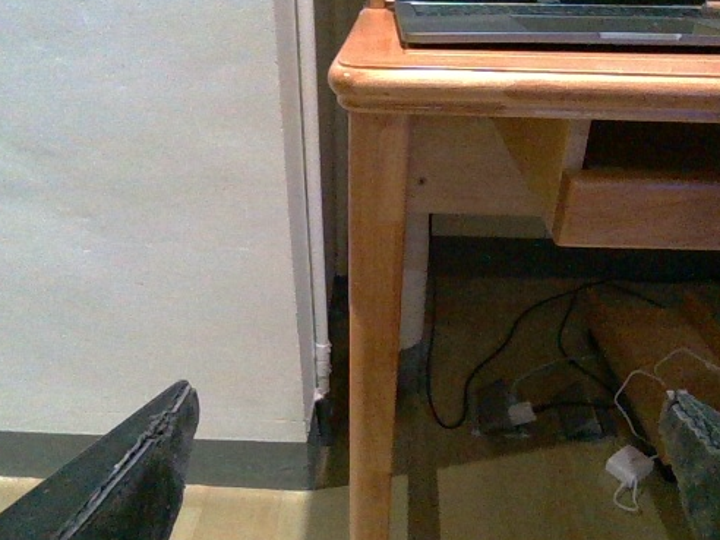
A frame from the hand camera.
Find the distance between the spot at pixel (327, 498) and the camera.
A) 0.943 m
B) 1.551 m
A)
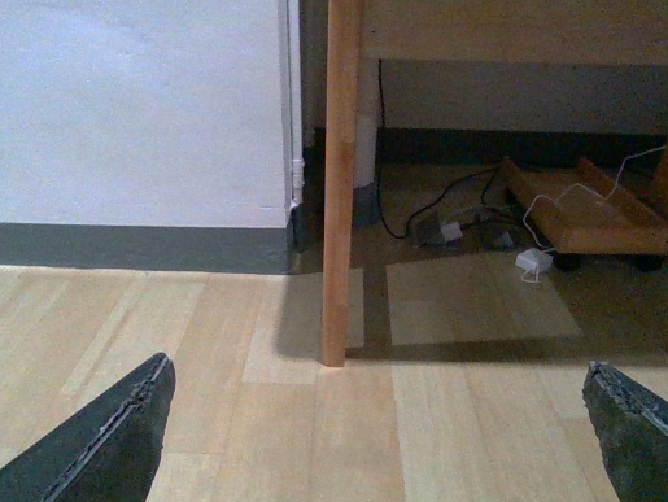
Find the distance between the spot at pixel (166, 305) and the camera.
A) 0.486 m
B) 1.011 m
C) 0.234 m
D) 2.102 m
B)
